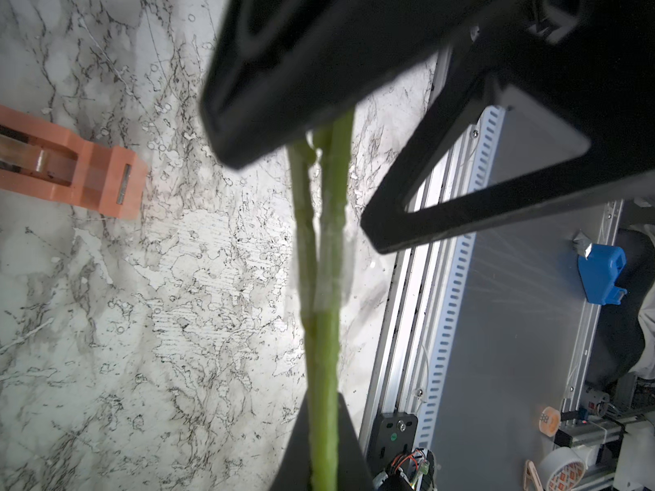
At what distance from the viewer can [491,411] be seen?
0.48 m

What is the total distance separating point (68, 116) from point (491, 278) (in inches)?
21.16

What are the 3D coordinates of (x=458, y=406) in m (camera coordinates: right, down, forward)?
(0.207, 0.239, 0.441)

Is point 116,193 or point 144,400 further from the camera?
point 144,400

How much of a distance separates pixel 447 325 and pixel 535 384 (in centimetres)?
29.7

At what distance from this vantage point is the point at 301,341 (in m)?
0.30

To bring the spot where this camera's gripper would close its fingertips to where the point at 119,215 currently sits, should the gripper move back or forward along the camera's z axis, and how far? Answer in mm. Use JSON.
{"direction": "forward", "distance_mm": 81}

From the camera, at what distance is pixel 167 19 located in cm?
22.3

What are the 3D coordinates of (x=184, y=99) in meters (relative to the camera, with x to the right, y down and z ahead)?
(-0.123, -0.118, 0.233)

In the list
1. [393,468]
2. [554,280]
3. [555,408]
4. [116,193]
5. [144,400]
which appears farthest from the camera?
[555,408]

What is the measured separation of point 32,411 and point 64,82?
236 mm

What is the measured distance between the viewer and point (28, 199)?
0.631 feet

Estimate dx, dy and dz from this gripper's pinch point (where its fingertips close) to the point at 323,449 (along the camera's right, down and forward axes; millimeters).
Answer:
(3, -10, -34)

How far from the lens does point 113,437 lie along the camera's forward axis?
0.745 ft

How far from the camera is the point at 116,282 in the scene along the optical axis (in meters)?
0.22

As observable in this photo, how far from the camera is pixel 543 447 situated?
0.58m

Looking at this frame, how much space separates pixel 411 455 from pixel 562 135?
17.19 inches

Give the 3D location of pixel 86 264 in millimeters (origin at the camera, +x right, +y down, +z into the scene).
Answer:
(-193, 14, 210)

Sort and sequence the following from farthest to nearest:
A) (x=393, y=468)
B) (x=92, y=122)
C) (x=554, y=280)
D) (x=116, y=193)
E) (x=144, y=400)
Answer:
1. (x=554, y=280)
2. (x=393, y=468)
3. (x=144, y=400)
4. (x=92, y=122)
5. (x=116, y=193)

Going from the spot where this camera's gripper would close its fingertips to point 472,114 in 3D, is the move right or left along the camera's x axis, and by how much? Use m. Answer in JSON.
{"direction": "right", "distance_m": 0.049}

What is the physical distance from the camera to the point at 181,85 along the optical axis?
232 millimetres

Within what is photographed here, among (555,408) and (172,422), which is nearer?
(172,422)

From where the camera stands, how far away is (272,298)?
11.19 inches

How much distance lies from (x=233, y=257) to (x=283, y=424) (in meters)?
0.18

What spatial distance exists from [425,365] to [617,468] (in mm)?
621

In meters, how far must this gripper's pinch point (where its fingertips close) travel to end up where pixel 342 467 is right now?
0.03

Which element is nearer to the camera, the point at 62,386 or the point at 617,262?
the point at 62,386
